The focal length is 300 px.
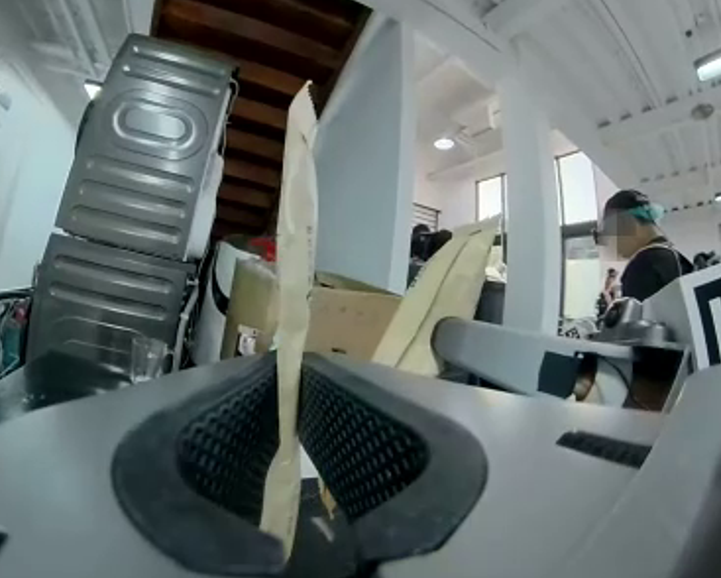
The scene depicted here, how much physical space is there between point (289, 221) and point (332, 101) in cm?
222.3

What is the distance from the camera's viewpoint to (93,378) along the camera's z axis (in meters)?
0.529

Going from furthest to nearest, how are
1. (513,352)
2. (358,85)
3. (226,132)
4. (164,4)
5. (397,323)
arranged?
(226,132), (358,85), (164,4), (397,323), (513,352)

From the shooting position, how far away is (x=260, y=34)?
1.305 meters

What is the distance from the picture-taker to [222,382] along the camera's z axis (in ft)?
0.279

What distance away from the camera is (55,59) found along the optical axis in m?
1.218

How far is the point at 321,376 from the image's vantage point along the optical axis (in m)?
0.102

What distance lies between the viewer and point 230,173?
7.147 ft

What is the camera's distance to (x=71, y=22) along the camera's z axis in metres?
0.850

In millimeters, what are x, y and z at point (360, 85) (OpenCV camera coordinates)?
(59, -1331, 1687)

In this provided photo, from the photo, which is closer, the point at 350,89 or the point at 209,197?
the point at 209,197

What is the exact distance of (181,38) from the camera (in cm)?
120.2

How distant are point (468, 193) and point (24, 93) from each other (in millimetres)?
5790

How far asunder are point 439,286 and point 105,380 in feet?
2.506

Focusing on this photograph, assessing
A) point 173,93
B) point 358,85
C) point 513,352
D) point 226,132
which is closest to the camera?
point 513,352

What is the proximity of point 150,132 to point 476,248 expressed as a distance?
1.111m

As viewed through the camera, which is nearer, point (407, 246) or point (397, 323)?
point (397, 323)

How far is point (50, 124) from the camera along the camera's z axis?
1741 millimetres

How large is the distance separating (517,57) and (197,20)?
214.8 centimetres

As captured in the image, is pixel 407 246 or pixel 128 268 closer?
pixel 128 268

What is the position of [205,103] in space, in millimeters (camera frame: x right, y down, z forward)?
(-568, -688, 858)

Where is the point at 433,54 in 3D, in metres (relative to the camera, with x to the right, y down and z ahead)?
(0.754, -1.971, 2.107)

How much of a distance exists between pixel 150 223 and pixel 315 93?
1.600 meters
